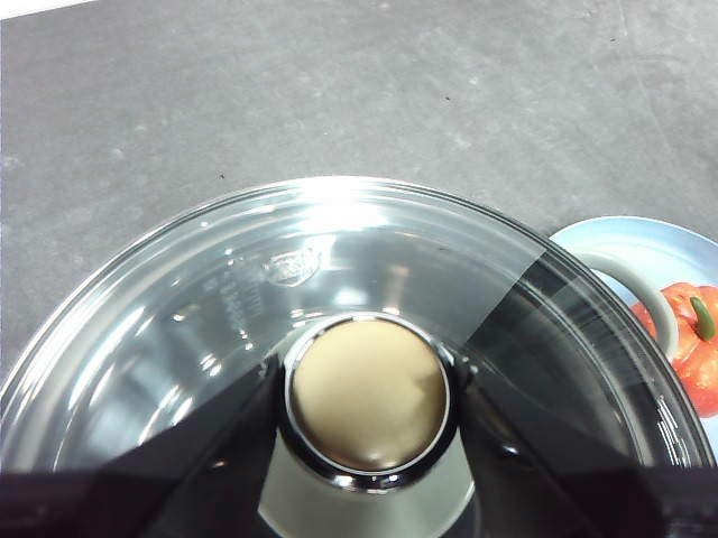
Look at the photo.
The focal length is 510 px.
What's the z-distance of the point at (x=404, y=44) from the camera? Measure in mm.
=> about 529 millimeters
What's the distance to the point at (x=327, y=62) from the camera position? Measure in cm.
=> about 50.3 centimeters
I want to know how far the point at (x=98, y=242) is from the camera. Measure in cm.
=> about 37.3 centimeters
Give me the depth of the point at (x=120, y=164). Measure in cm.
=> about 41.4 centimeters
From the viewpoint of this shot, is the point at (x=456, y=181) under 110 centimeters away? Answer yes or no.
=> yes
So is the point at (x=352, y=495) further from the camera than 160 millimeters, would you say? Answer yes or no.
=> no
